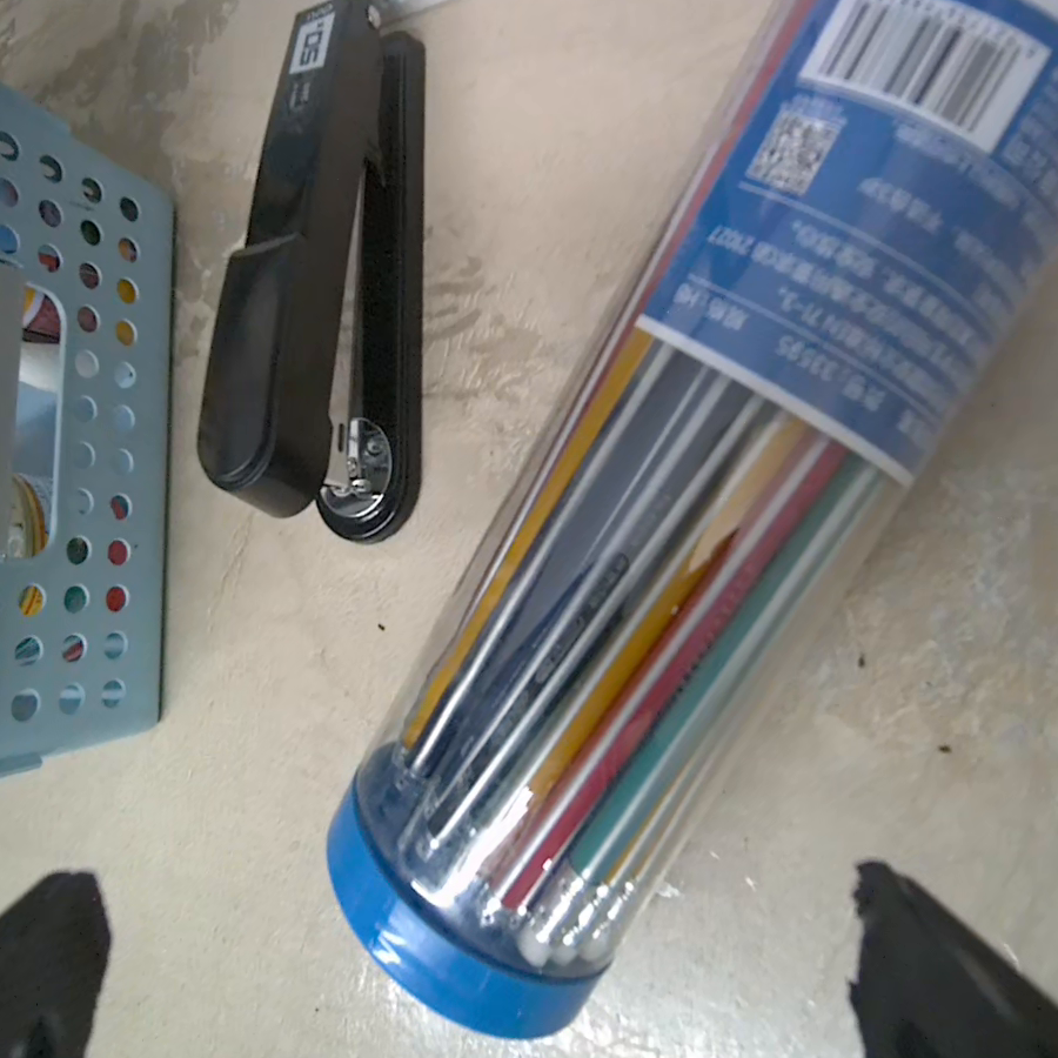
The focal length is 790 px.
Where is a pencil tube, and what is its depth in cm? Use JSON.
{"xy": [961, 54], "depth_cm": 12.4}
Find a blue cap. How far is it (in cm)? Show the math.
Position in the image: (499, 999)
Edge pixels: (327, 851), (561, 1028)
Size in pixels = √((561 − 327)² + (1028 − 851)²) = 293 px
True size ≈ 5.7 cm
Distance from the camera = focal length × true size / size in pixels = 790 × 5.7 / 293 = 15.4 cm
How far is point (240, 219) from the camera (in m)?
0.298
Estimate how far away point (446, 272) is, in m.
0.248
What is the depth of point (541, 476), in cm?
17.3
